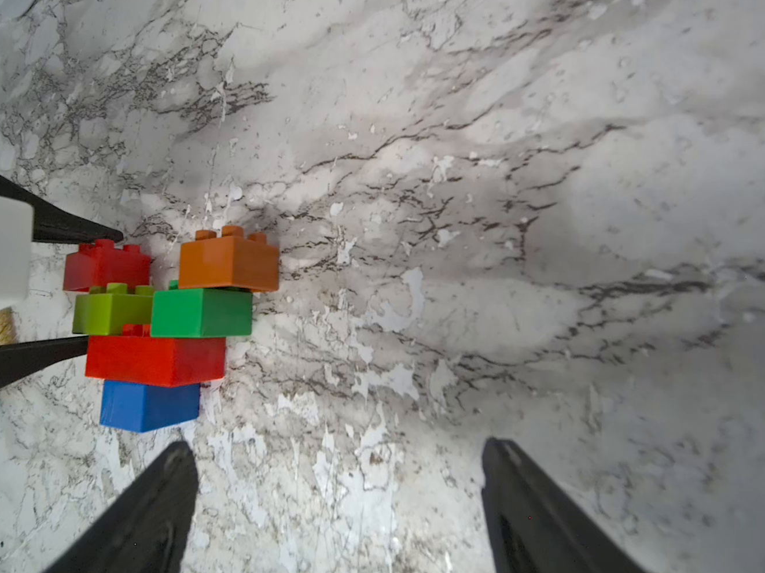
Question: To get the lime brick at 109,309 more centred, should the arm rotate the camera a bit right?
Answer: no

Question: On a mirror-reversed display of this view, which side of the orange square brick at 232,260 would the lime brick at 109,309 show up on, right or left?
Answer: right

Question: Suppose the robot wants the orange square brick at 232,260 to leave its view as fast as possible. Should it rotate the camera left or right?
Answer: right

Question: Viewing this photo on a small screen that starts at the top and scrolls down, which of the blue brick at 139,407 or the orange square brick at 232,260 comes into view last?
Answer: the blue brick

